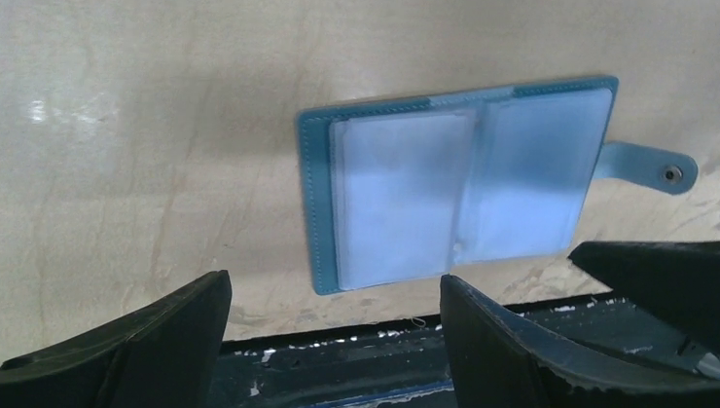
Ranking the credit cards located at (405, 200) and the spot at pixel (670, 120) by depth, the farther comes out as the spot at pixel (670, 120).
The credit cards located at (405, 200) and the strap located at (641, 162) are 13.3 centimetres apart.
From the lens, the spot at pixel (665, 318) is about 16.7 centimetres away.
Looking through the camera, the spot at pixel (717, 177) is about 27.9 centimetres away.
Comparing how far the spot at pixel (117, 59) and the strap located at (641, 162) are from the camera, the nearer is the spot at pixel (117, 59).
The distance from the camera to the spot at pixel (456, 226) is 21.7 centimetres.
From the viewpoint of this photo, the spot at pixel (630, 164) is 22.9 centimetres away.
From the lens, the spot at pixel (678, 68) is about 22.0 centimetres away.
